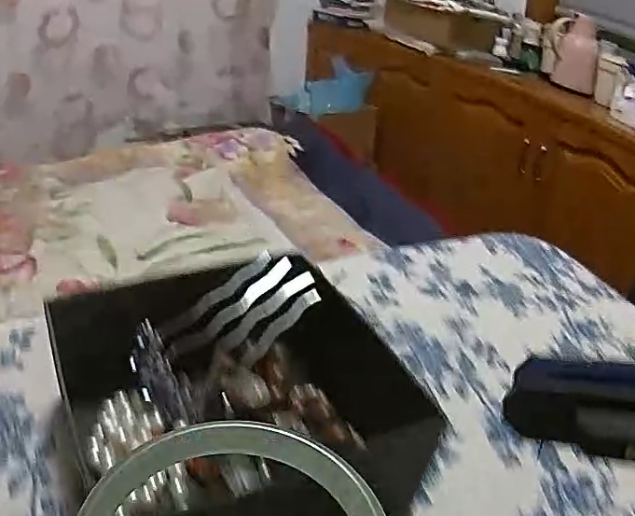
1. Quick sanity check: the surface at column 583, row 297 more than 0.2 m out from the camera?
Yes
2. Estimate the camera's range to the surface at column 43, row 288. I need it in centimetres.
Roughly 82.1 cm.
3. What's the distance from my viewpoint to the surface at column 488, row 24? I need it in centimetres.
Approximately 171.5 cm.
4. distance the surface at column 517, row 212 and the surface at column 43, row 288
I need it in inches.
Approximately 49.0 in.
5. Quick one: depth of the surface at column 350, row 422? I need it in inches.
I'd say 10.1 in.
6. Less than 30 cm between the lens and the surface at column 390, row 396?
Yes
